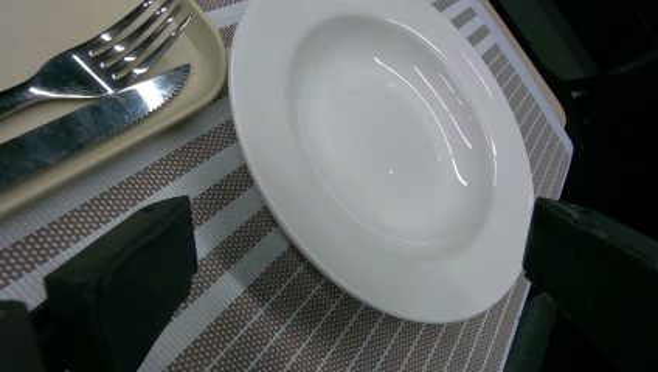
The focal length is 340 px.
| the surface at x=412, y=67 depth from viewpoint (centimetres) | 23 |
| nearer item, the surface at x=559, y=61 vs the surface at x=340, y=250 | surface at x=340, y=250 |
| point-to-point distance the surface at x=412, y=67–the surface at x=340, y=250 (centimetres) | 15 |
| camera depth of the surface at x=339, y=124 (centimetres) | 20 |
